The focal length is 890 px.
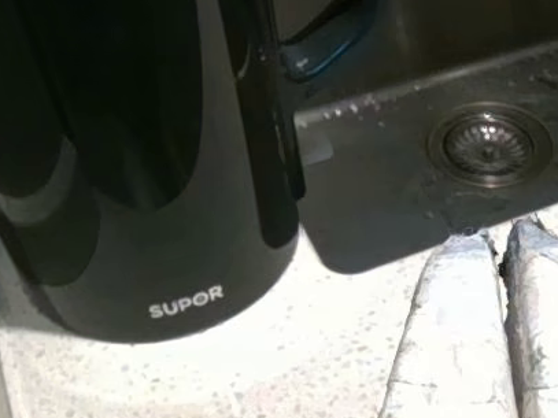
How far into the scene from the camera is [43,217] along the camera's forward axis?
348mm

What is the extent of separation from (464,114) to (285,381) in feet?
1.533

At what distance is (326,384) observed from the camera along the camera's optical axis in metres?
0.372

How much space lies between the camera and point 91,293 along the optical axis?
37.9 cm

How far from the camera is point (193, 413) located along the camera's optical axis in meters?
0.374

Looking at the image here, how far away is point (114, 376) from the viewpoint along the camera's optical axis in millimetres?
394

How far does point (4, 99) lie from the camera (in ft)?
1.013

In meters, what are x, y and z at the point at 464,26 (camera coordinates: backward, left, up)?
(-0.777, -0.162, 0.158)

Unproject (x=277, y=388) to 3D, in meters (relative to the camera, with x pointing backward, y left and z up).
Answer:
(-0.374, 0.000, -0.076)

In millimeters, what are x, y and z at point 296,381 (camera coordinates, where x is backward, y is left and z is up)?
(-374, -8, -73)

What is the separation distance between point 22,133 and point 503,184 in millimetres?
488

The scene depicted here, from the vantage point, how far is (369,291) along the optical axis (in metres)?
0.405

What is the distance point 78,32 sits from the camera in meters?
0.289

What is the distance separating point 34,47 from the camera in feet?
0.956
